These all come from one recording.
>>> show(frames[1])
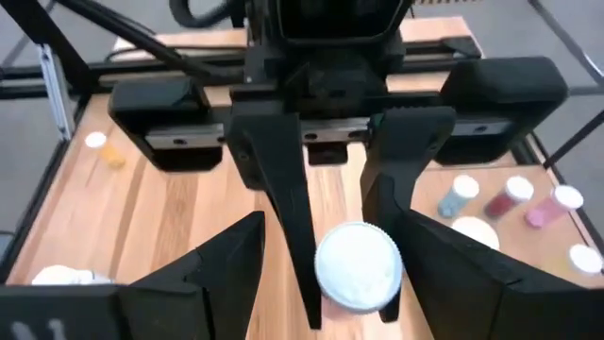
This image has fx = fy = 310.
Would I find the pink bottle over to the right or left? right
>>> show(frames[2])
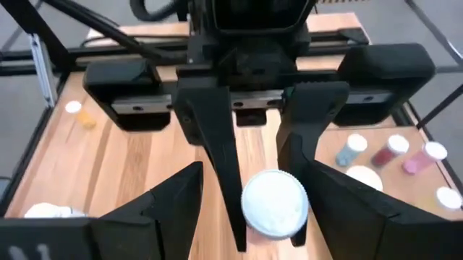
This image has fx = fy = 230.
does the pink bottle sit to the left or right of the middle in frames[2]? right
